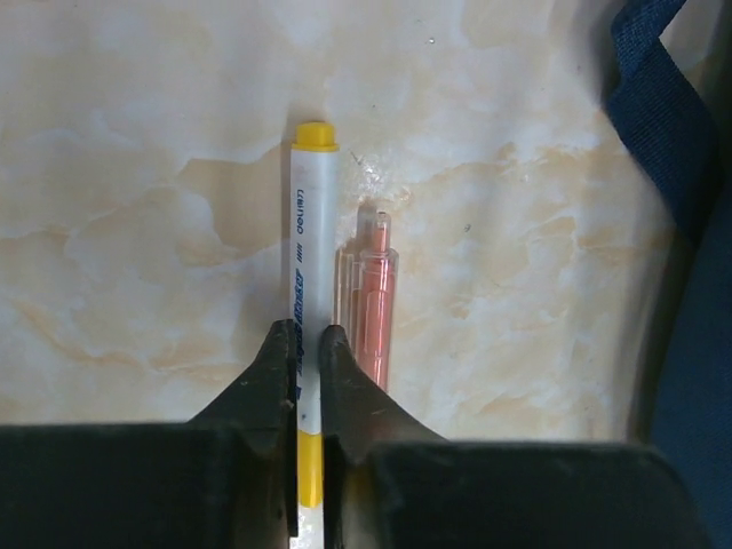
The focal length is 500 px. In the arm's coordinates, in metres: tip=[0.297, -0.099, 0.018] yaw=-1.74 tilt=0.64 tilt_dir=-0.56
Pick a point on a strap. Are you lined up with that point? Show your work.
Strap: at (660, 117)
Going straight down, the gripper lands at: (304, 330)
Gap right in the image ~ 0.116 m
Gap up in the image ~ 0.065 m
Image right, in the arm's axes = (cos(yaw), sin(yaw)) = (cos(-1.74), sin(-1.74)) = (-0.168, -0.986)
Image up, in the arm's axes = (-sin(yaw), cos(yaw)) = (0.986, -0.168)
Move = gap right * image right + gap up * image up = 0.116 * (-0.168, -0.986) + 0.065 * (0.986, -0.168) = (0.045, -0.125) m
Target = tip + move = (0.297, -0.099) + (0.045, -0.125) = (0.342, -0.224) m
Length of the move = sqrt(0.045**2 + (-0.125)**2) = 0.133 m
Lined up (within 0.02 m)? 0.133 >= 0.02, so no
